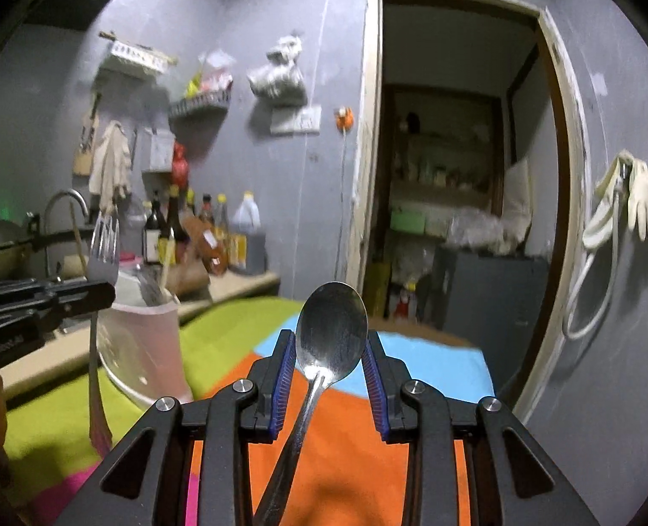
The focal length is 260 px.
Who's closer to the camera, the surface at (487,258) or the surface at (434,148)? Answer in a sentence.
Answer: Between the surface at (487,258) and the surface at (434,148), the one more in the foreground is the surface at (487,258).
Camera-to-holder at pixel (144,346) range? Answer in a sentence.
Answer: From the lens, the holder at pixel (144,346) is about 0.189 meters away.
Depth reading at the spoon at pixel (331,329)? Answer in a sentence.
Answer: The camera sees the spoon at pixel (331,329) at a depth of 0.113 meters.
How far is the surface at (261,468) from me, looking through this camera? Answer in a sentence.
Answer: The depth at the surface at (261,468) is 0.171 meters.
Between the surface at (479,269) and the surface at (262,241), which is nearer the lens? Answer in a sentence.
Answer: Of the surface at (262,241) and the surface at (479,269), the lower depth value goes to the surface at (262,241).
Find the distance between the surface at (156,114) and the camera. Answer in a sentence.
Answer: Relative to the camera, the surface at (156,114) sits at a depth of 0.736 meters.
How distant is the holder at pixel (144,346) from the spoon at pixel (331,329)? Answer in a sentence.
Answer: The direct distance between the spoon at pixel (331,329) and the holder at pixel (144,346) works out to 0.190 meters.
